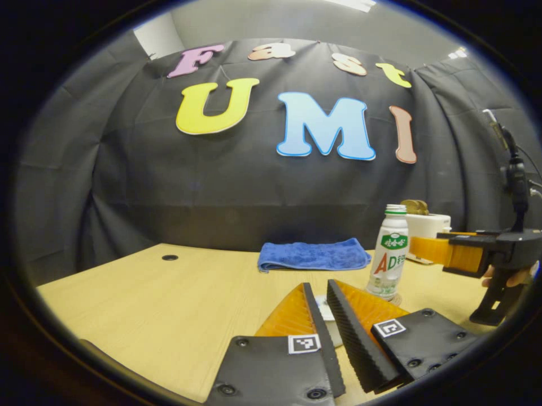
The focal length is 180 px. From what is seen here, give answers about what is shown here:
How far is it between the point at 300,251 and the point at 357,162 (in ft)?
1.45

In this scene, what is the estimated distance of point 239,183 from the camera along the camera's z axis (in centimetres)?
64.3

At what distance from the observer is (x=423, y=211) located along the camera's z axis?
44.5cm

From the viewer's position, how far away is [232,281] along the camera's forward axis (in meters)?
0.40

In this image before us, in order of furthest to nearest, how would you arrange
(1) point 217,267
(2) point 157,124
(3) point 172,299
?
(2) point 157,124, (1) point 217,267, (3) point 172,299

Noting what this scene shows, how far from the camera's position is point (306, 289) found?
0.12 meters

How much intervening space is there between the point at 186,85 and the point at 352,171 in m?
0.93

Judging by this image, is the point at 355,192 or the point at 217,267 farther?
the point at 355,192

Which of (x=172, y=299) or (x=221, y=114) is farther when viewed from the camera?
(x=221, y=114)

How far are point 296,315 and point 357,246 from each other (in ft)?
1.88

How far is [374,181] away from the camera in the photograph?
2.049 feet

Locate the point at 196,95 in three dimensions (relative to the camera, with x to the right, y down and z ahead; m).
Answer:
(-0.358, -0.572, 0.642)

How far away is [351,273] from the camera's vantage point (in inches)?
16.75

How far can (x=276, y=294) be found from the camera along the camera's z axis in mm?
340

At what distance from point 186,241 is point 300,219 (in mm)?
477

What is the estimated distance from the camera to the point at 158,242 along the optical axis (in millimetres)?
671

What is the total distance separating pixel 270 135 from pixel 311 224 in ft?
1.37

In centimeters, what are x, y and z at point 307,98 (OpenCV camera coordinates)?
(15.5, -52.3, 64.7)

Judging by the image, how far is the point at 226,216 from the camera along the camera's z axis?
647mm

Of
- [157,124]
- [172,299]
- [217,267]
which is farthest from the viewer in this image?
[157,124]

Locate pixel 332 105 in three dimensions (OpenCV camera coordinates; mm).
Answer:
(264, -486, 640)

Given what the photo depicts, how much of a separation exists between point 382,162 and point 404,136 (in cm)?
23.7

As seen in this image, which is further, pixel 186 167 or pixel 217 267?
pixel 186 167
